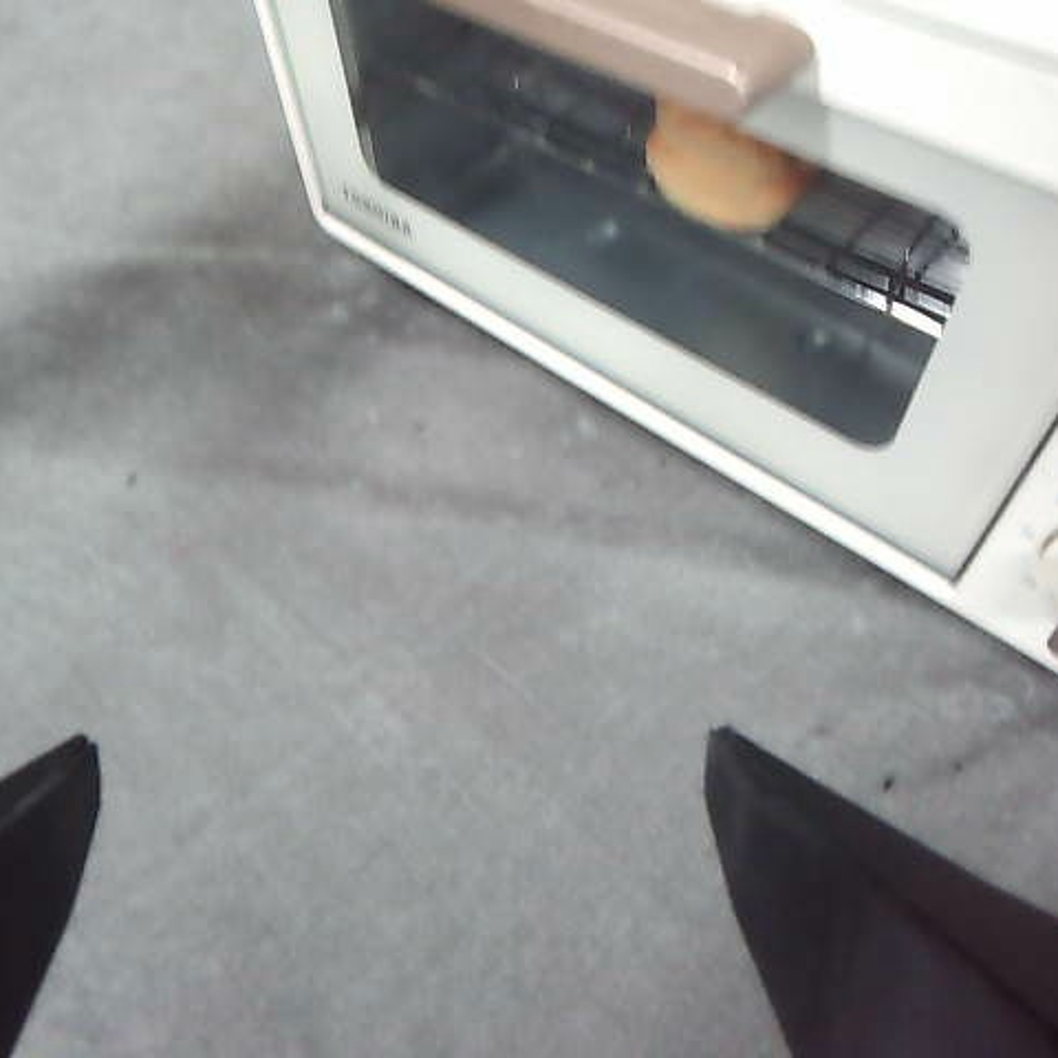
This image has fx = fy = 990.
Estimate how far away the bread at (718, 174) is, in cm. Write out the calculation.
Real size ≈ 4.6 cm
Endpoints: (648, 141), (790, 208)
Size in pixels = √((790 - 648)² + (208 - 141)²) = 157 px
Distance = focal length · real size / size in pixels = 990 · 4.6 / 157 = 29.0 cm
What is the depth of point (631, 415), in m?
0.38
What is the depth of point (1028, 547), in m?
0.27
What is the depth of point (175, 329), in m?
0.46
